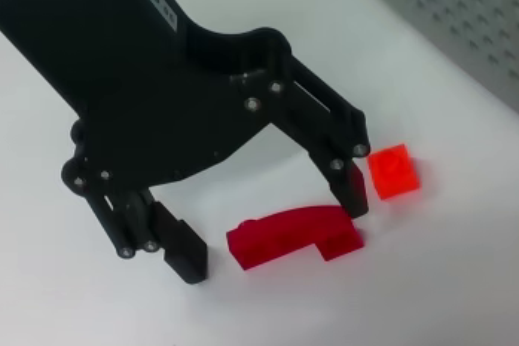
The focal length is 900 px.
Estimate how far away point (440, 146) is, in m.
0.341
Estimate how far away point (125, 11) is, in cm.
24.0
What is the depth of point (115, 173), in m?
0.282
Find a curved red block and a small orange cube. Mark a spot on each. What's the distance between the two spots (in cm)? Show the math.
Curved red block: at (295, 235), depth ~ 32.7 cm
Small orange cube: at (394, 173), depth ~ 33.3 cm
Offset across the image ~ 4.3 cm
Depth offset = 33.3 - 32.7 = 0.6 cm
Distance = sqrt(offset across the image**2 + depth offset**2) = sqrt(4.3**2 + 0.6**2) = 4.3 cm
